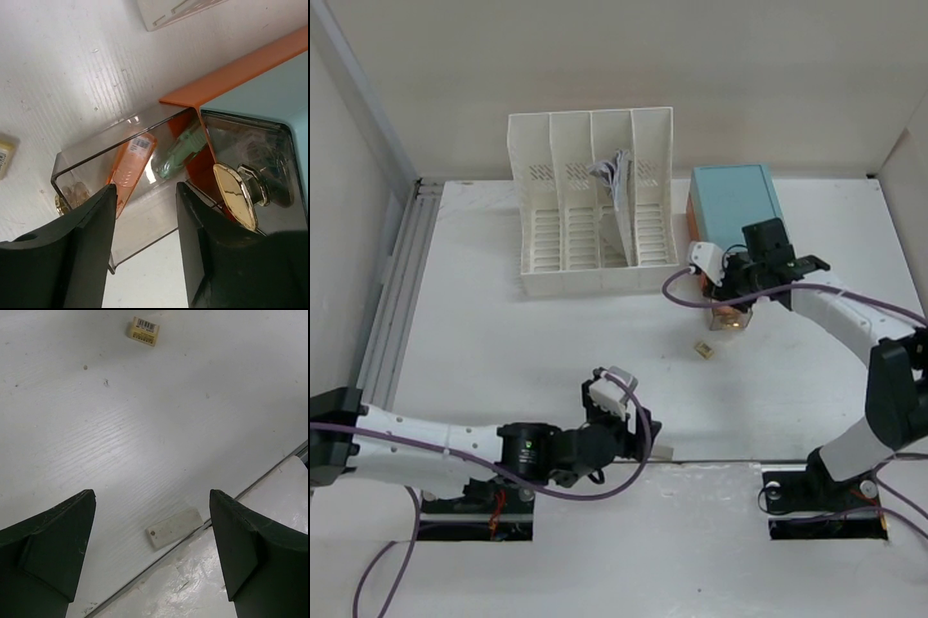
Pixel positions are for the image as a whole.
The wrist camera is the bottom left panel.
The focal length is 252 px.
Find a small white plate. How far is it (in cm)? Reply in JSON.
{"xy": [174, 529], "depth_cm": 23.8}
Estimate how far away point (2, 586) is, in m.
0.064
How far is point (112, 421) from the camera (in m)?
0.260
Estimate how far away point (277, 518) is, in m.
0.281
